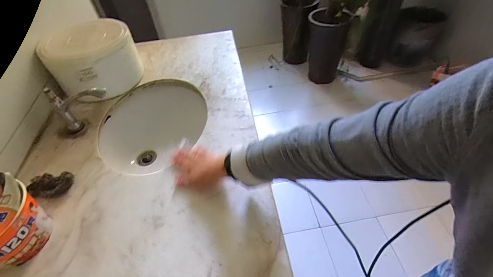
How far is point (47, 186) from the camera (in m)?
0.55
